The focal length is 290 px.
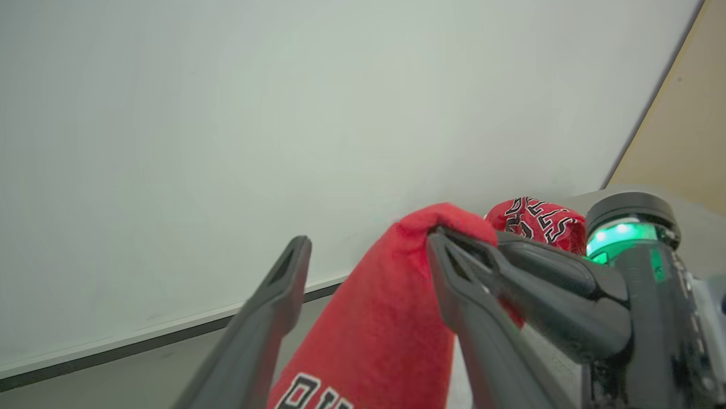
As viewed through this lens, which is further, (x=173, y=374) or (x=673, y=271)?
(x=173, y=374)

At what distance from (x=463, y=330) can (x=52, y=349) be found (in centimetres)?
86.5

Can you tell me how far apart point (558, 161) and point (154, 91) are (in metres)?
1.325

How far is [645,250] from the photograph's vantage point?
13.4 centimetres

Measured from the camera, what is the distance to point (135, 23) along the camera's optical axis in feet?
1.350

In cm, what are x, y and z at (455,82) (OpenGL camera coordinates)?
(23.0, 30.4, -73.6)

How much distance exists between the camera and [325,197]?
2.325 feet

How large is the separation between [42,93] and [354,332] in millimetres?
573

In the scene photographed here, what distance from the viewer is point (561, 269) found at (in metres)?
0.118

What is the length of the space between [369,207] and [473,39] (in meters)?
0.476

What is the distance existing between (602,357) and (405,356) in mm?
78

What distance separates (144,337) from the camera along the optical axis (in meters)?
0.627

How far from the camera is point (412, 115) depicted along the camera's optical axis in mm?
721

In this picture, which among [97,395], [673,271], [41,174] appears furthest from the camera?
[97,395]

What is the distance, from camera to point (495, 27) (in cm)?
71.3

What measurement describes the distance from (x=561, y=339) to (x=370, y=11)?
620mm

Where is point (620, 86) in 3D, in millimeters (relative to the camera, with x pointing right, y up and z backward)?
(1016, 467, -1128)

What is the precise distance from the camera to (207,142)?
1.735ft

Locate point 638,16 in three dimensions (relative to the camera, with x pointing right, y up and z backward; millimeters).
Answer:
(946, 646, -969)

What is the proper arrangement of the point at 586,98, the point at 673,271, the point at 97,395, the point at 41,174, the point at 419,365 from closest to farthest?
the point at 419,365
the point at 673,271
the point at 41,174
the point at 97,395
the point at 586,98

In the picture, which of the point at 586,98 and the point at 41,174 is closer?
the point at 41,174

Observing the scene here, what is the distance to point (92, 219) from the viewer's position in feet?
1.605
